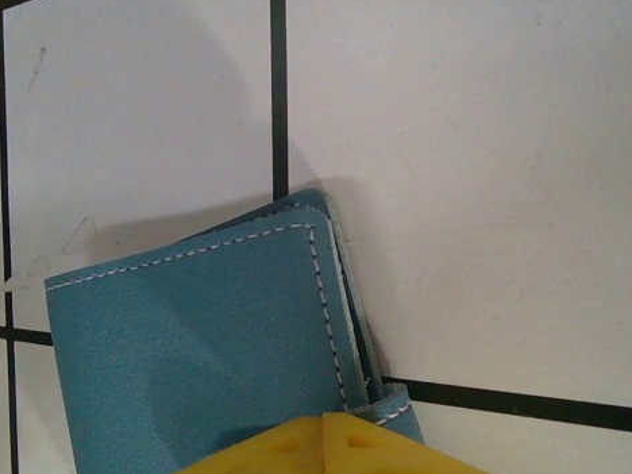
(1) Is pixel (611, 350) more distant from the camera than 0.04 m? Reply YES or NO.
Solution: YES
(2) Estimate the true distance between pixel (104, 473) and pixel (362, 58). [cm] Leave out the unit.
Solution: 10.3
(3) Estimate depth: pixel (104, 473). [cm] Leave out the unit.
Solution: 11.5
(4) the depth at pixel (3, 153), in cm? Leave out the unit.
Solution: 16.1
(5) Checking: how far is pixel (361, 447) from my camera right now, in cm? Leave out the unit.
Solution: 7.9
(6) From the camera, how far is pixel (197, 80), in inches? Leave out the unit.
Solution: 4.9
